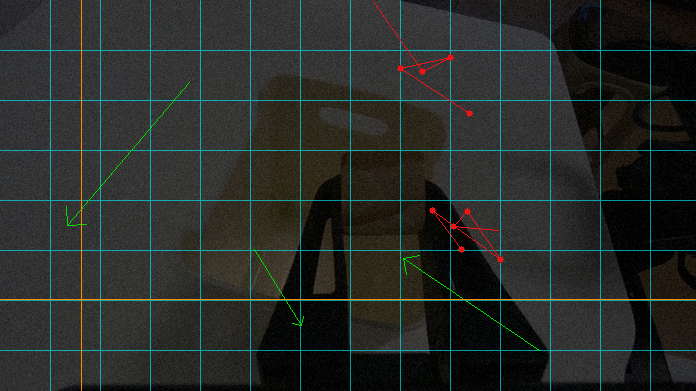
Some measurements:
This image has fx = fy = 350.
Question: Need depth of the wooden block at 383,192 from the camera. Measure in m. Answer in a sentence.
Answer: The picture puts the wooden block at 383,192 at a depth of 0.109 m.

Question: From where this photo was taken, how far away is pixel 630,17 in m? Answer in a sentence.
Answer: Pixel 630,17 appears at a camera distance of 1.053 m.

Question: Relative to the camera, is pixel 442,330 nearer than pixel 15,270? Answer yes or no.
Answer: yes

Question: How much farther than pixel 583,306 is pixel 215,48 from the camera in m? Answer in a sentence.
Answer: Compared with pixel 583,306, pixel 215,48 is farther from the lens by 0.104 m.

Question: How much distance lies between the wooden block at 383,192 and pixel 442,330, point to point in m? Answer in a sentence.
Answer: The straight-line distance between the wooden block at 383,192 and pixel 442,330 is 0.044 m.

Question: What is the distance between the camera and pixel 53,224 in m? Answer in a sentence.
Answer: From where the picture was taken, pixel 53,224 is about 0.257 m away.

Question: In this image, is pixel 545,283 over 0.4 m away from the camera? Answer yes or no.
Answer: no

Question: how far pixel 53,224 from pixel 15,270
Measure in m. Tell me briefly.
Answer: Straight-line distance, pixel 53,224 to pixel 15,270: 0.037 m.

